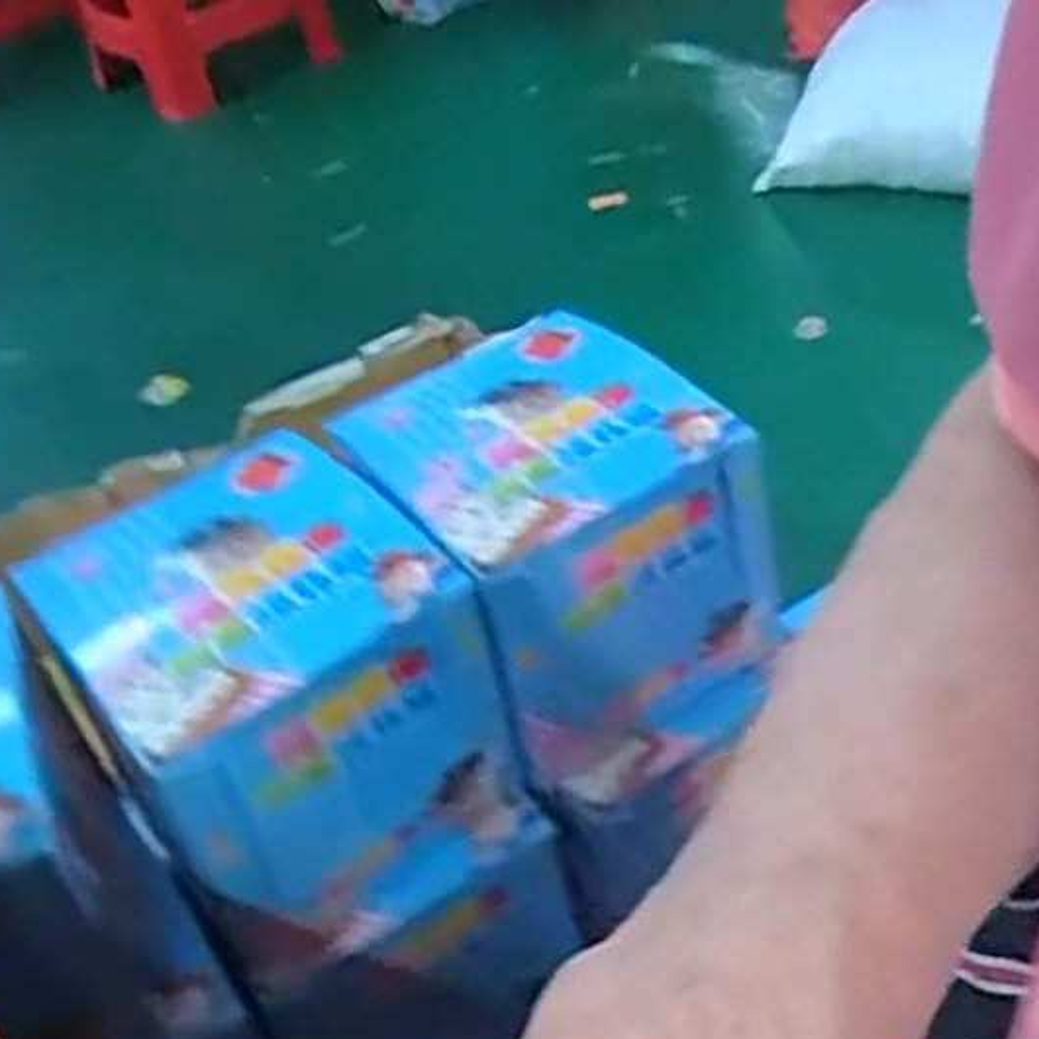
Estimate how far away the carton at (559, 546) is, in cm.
68.7
